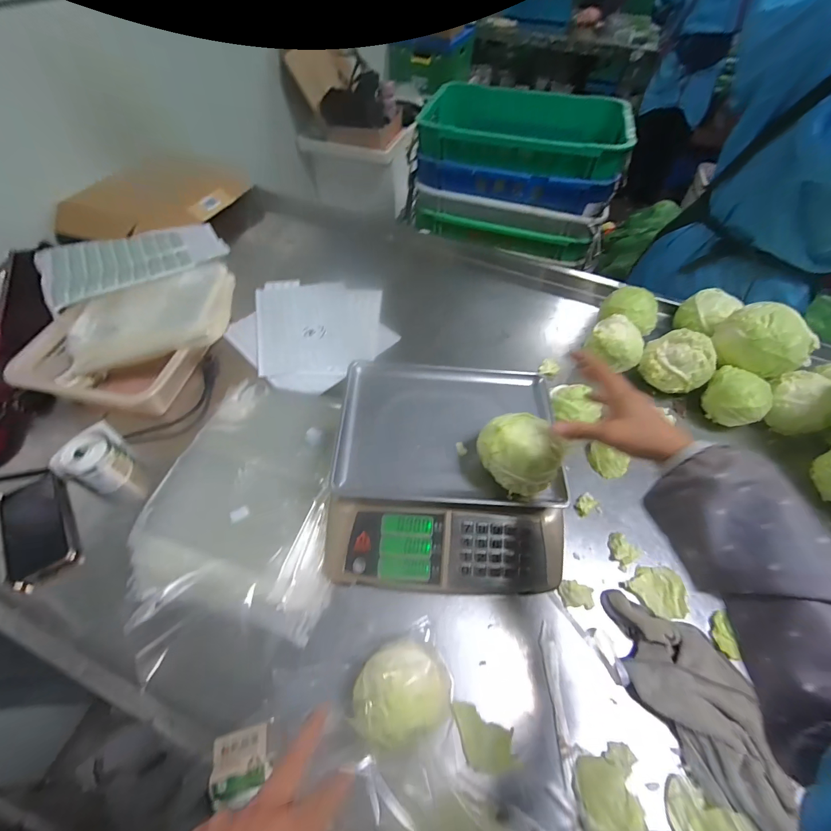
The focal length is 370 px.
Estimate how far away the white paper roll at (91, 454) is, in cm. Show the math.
Endpoints: (62, 478), (115, 429)
Real size ≈ 11.8 cm
Apparent size = √((115 - 62)² + (478 - 429)²) = 72 px
Depth = focal length × real size / apparent size = 370 × 11.8 / 72 = 60.6 cm
